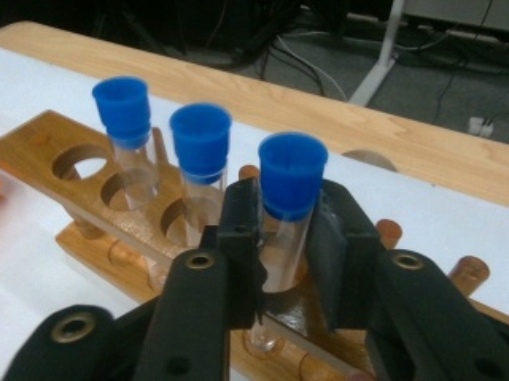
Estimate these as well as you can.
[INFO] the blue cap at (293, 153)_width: 1.2 centimetres
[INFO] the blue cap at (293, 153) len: 1.9 centimetres
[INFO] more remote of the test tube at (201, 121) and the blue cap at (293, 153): the test tube
